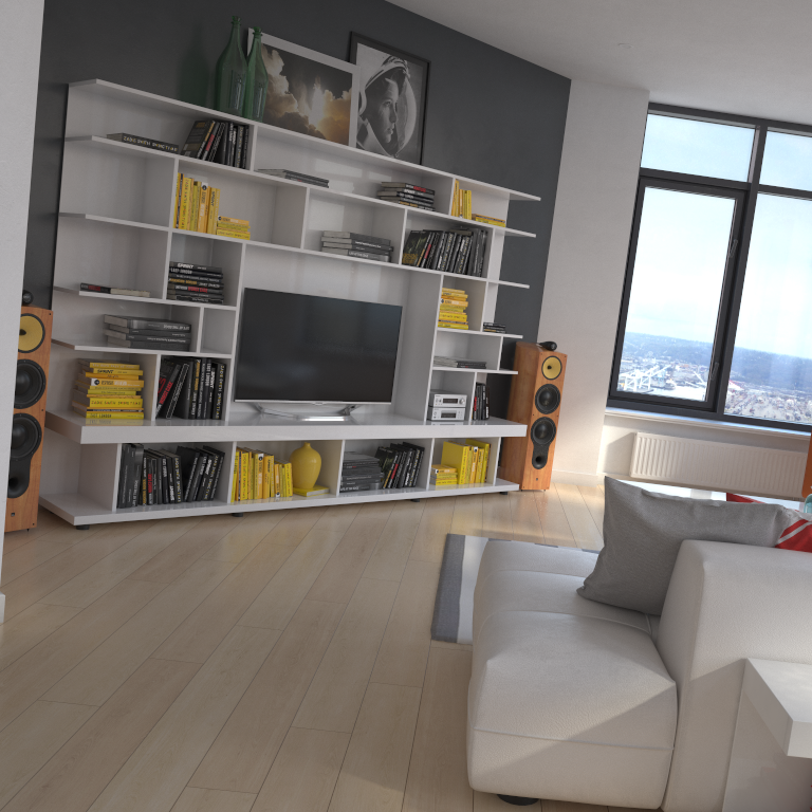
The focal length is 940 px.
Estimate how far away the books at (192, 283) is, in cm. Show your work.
Endpoints: (168, 281), (223, 286)
True size ≈ 28.4 cm
Size in the image = sqrt((223 - 168)^2 + (286 - 281)^2) = 55 px
Distance from the camera = focal length * true size / size in the image = 940 * 28.4 / 55 = 485.4 cm
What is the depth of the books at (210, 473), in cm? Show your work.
Endpoints: (214, 448), (198, 501)
True size ≈ 29.0 cm
Size in the image = sqrt((214 - 198)^2 + (501 - 448)^2) = 55 px
Distance from the camera = focal length * true size / size in the image = 940 * 29.0 / 55 = 495.6 cm
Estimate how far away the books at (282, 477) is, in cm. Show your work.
Endpoints: (281, 462), (284, 497)
True size ≈ 19.6 cm
Size in the image = sqrt((284 - 281)^2 + (497 - 462)^2) = 35 px
Distance from the camera = focal length * true size / size in the image = 940 * 19.6 / 35 = 526.4 cm
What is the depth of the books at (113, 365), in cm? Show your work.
Endpoints: (79, 364), (141, 369)
True size ≈ 30.8 cm
Size in the image = sqrt((141 - 79)^2 + (369 - 364)^2) = 62 px
Distance from the camera = focal length * true size / size in the image = 940 * 30.8 / 62 = 467.0 cm
